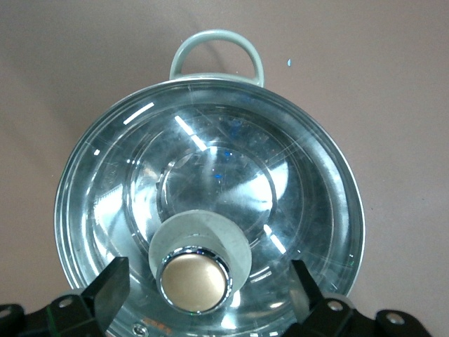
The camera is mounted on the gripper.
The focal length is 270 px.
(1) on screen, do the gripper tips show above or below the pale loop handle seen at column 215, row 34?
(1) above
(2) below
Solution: 2
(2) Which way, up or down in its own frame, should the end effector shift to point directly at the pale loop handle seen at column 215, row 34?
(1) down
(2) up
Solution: 2
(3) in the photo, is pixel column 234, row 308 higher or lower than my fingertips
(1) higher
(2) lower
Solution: 2
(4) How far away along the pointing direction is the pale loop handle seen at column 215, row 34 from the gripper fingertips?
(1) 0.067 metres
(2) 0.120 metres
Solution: 1
